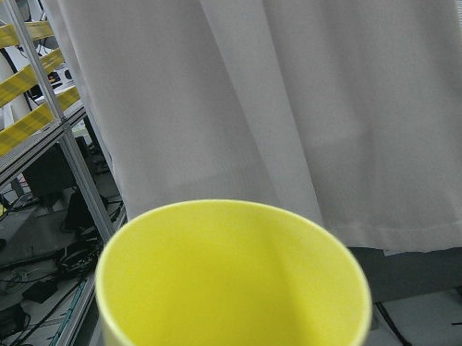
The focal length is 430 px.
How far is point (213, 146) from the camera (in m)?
0.841
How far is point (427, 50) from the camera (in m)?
0.709
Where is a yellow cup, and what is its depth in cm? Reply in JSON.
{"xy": [215, 283], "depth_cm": 15.4}
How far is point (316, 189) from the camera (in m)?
0.856
